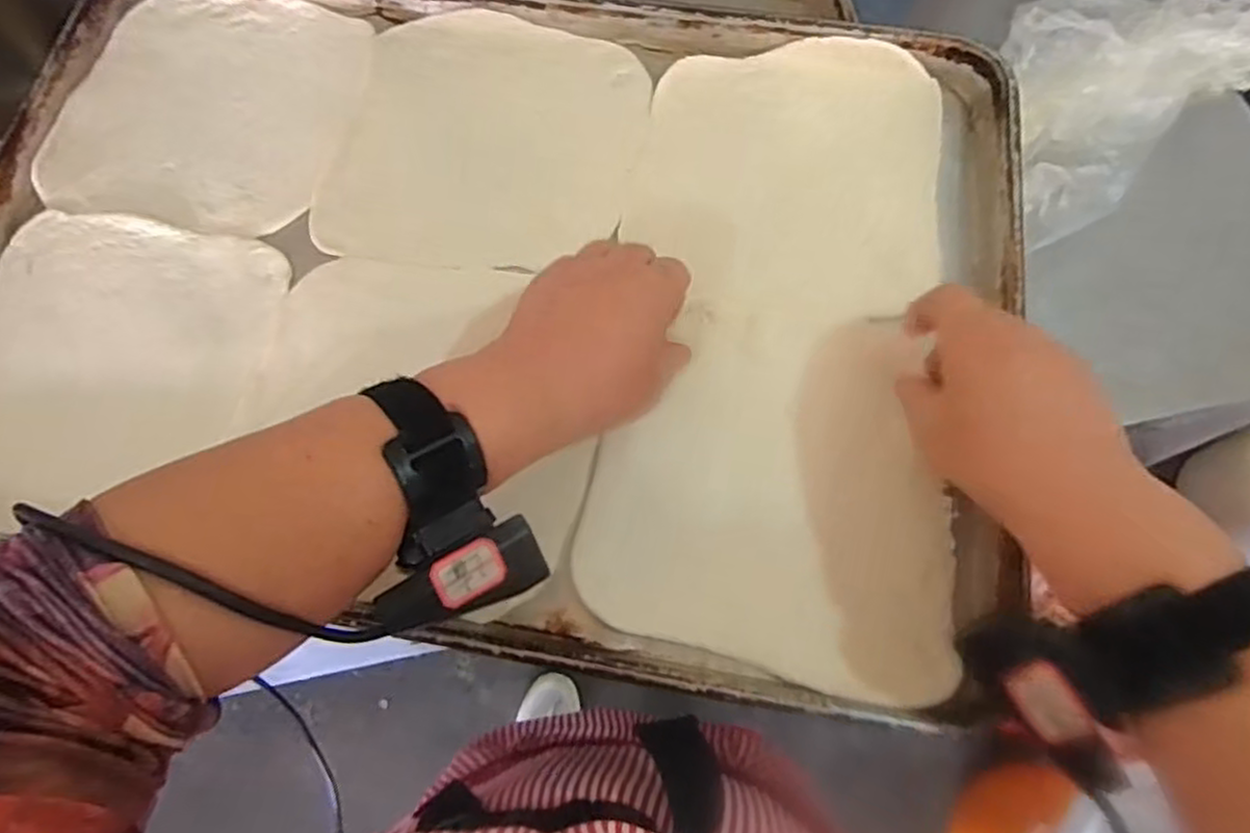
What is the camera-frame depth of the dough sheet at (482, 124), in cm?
47.9
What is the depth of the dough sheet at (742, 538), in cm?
39.4
